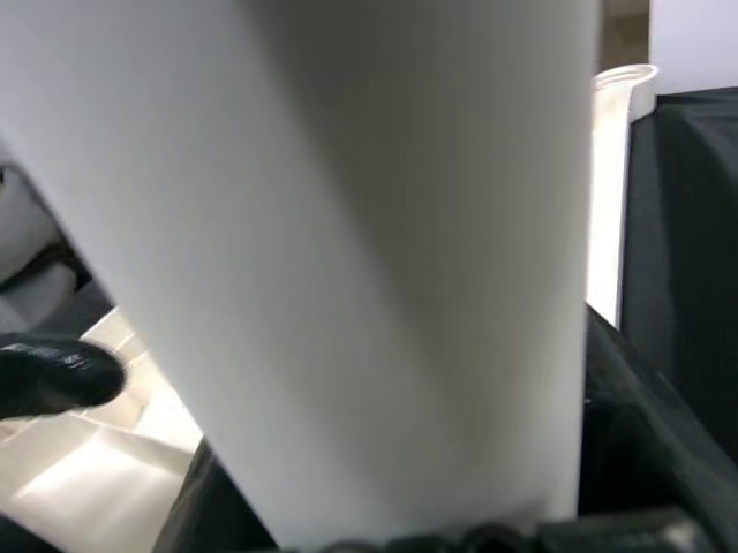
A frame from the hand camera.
distance from camera to the surface at (216, 332): 53 millimeters
the surface at (626, 364) depth (from camera): 68 millimeters
lens-to-surface at (504, 305) distance: 53 millimeters
the surface at (155, 241) camera distance: 49 millimeters
the surface at (155, 35) depth (from camera): 39 millimeters
